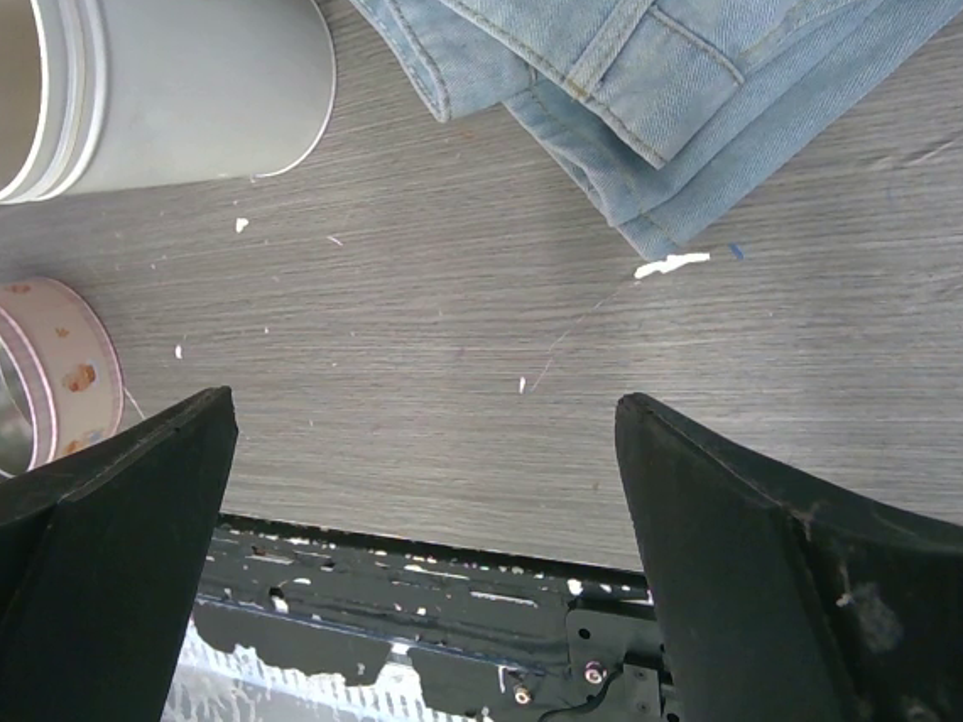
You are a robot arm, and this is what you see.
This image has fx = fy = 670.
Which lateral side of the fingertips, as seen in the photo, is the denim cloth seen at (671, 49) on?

Right.

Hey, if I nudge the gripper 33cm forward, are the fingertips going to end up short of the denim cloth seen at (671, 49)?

No.

